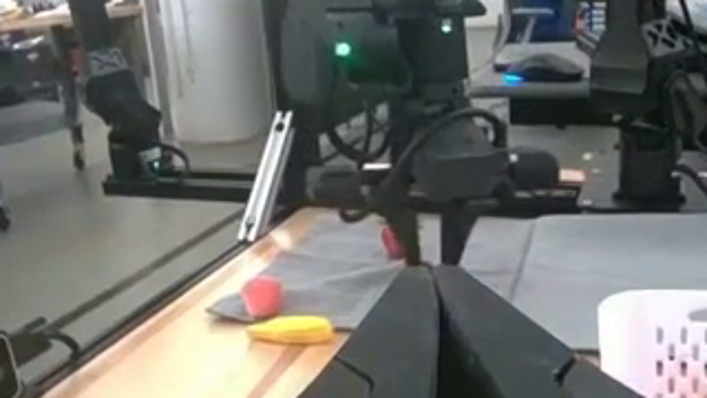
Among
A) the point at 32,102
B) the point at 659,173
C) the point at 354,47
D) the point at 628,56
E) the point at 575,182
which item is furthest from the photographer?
the point at 32,102

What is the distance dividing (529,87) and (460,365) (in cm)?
101.6

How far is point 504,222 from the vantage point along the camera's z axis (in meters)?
0.694

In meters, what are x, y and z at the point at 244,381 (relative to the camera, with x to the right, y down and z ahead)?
(-0.070, 0.117, 0.467)

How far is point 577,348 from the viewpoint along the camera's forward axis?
1.524ft

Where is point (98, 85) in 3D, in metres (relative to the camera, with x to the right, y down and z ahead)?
(-0.300, -0.134, 0.844)

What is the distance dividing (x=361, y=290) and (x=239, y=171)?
36.0 cm

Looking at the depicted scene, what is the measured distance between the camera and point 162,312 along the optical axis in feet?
1.878

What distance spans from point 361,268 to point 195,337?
0.155 m

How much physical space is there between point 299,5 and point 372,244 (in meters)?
0.269

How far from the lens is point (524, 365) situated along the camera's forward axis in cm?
7.3

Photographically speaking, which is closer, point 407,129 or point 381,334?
point 381,334

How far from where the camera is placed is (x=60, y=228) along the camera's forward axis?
10.926 feet

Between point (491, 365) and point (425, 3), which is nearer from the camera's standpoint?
point (491, 365)

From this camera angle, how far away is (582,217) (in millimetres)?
660

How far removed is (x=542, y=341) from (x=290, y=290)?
513mm

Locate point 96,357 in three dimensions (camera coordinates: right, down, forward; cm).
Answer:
(-18.1, 11.1, 51.1)

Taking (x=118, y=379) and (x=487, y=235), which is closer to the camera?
(x=118, y=379)

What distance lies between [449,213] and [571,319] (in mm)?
112

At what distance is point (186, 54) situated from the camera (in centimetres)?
382.9

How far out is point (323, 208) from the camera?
0.778m

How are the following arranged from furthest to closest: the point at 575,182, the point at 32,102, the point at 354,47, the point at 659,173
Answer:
1. the point at 32,102
2. the point at 575,182
3. the point at 659,173
4. the point at 354,47

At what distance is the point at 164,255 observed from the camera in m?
2.930
